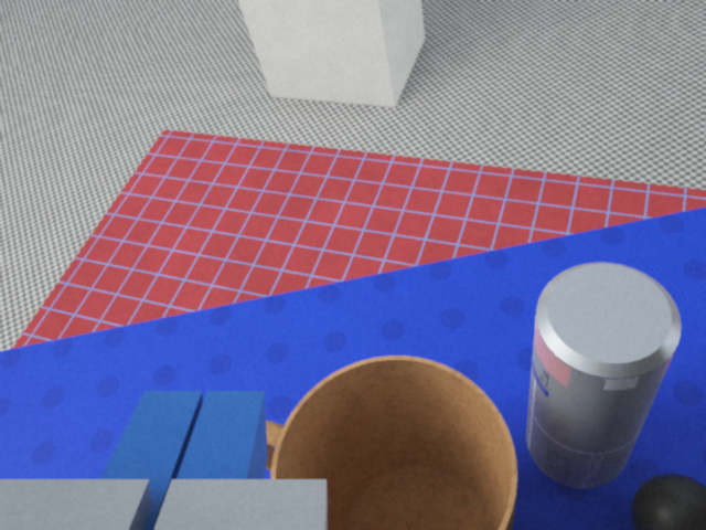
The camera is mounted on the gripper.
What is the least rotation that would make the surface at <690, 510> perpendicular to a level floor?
82°
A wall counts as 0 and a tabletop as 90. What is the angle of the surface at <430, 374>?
0°
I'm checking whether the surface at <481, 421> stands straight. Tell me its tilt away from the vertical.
1°
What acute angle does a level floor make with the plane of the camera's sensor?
38°
